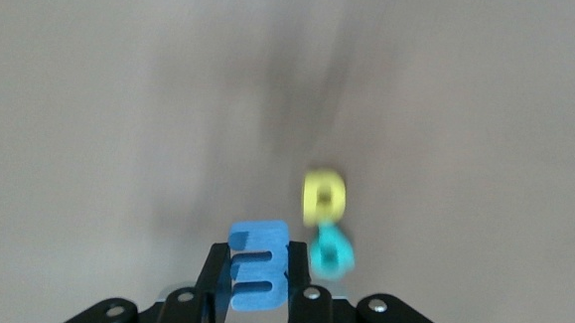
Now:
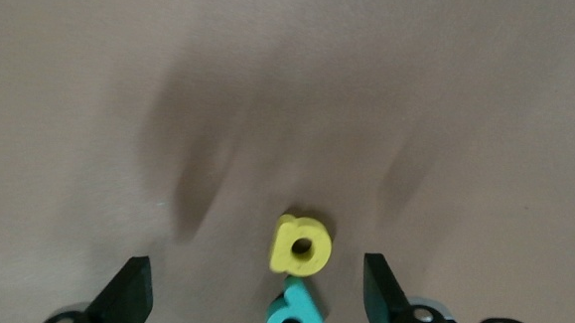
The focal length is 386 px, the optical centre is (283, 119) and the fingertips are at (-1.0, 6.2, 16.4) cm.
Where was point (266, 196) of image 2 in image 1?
[291, 158]
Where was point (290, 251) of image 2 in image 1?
[316, 202]
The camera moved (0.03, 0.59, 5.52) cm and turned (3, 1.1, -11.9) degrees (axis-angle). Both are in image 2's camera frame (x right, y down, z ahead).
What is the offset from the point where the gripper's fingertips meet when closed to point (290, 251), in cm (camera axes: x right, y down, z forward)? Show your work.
Same point in image 1: (316, 202)
Lens distortion: small
Without the rotation = (316, 202) rotated by (-3, -1.1, 11.9) degrees = (289, 228)
Disparity in y = 228 - 251 = -23 px
Pixels from centre = 228 - 119 = 109 px
Depth = (focal length * move down - pixels from centre * move ahead) / disparity = (386 * 0.59 - 109 * 5.52) / (-23) = (227.74 - 601.68) / (-23) = -373.94 / (-23) = 16.3 cm
Right of the camera = (x - centre x) * depth / focal length = (290 - 283) * 16.3 / 386 = 0.3 cm
Down from the camera = (y - centre y) * depth / focal length = (251 - 119) * 16.3 / 386 = 5.6 cm
From the fingertips = (right, down, depth) - fingertips = (0.3, 5.6, 16.3) - (-1.0, 6.2, 16.4) = (1.3, -0.6, -0.1) cm
Between the fingers? yes
